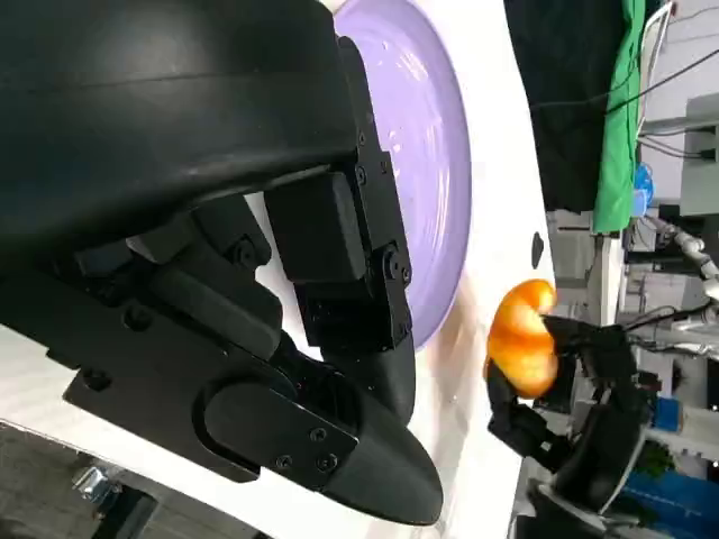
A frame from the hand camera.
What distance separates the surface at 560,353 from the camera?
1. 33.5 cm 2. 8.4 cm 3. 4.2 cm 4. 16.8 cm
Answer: 1
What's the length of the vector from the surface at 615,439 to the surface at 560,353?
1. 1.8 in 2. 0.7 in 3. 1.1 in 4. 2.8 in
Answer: 4
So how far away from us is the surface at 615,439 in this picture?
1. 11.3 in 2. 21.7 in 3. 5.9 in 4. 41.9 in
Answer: 1
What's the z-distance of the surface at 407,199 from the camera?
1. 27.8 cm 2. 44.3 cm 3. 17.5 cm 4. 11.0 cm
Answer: 1
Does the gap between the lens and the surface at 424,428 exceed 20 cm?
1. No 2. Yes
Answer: 2
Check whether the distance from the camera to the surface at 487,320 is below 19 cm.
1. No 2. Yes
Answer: 1
